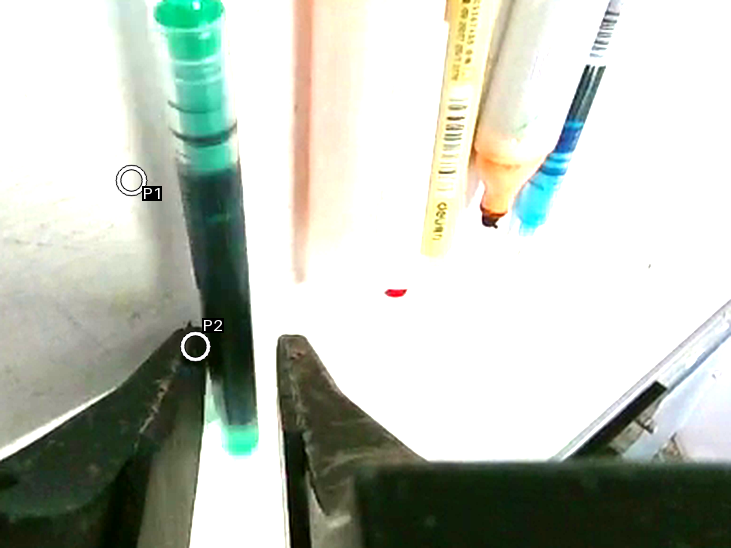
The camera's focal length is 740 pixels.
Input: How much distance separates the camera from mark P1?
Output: Approximately 116 millimeters.
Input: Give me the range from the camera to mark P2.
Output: It's roughly 137 millimeters from the lens.
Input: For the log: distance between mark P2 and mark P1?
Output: My estimate is 36 millimeters.
